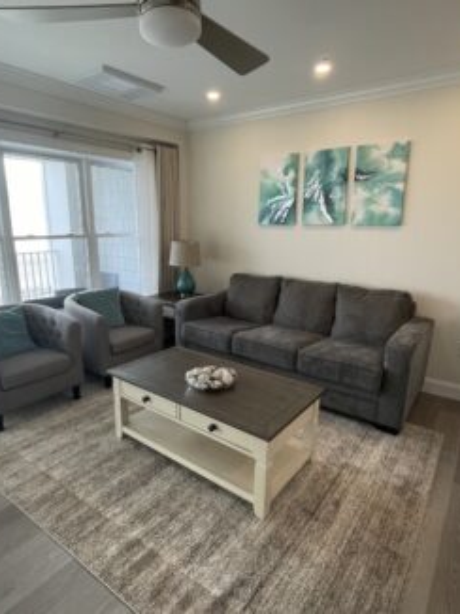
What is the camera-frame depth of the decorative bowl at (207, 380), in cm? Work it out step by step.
Opposite edges: (184, 379), (237, 377)
True span parallel to the image plane ≈ 31.2 cm
Span in pixels = √((237 − 184)² + (379 − 377)²) = 53 px
Focal length ≈ 370 px
Distance = focal length × true span ÷ span in pixels = 370 × 31.2 ÷ 53 = 217.8 cm
